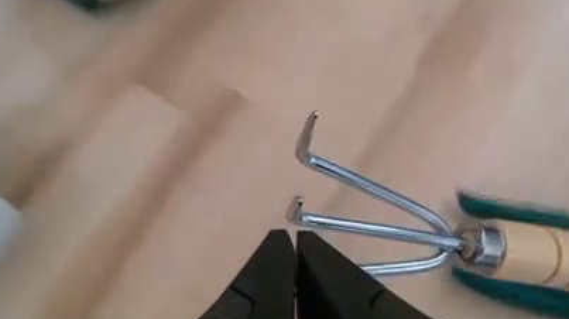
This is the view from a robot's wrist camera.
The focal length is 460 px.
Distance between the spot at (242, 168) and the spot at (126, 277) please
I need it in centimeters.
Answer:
About 8.1 cm
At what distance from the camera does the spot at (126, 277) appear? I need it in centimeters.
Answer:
About 22.3 cm
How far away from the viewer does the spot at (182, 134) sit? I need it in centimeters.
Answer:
About 24.8 cm
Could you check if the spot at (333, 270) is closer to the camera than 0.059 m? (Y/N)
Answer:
N
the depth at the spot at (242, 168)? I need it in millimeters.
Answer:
About 240 mm
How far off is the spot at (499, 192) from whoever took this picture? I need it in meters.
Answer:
About 0.230 m
